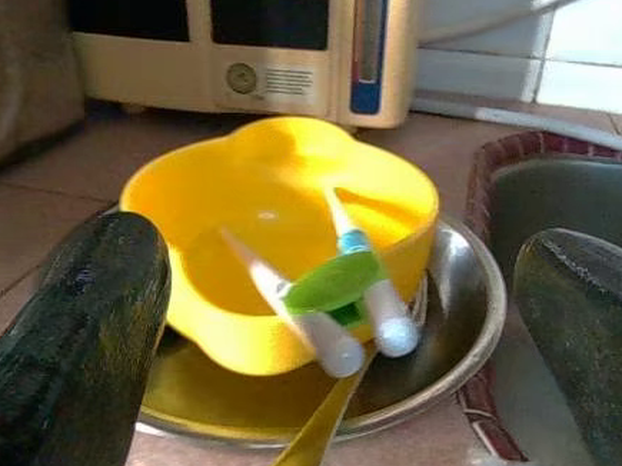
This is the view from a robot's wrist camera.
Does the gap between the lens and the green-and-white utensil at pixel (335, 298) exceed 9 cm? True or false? true
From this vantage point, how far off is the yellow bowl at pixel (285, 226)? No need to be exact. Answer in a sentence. The yellow bowl at pixel (285, 226) sits about 25 cm away.
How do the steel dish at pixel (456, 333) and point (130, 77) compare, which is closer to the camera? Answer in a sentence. The steel dish at pixel (456, 333) is closer to the camera.
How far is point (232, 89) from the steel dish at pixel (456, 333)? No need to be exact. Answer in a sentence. It comes to 23 cm.
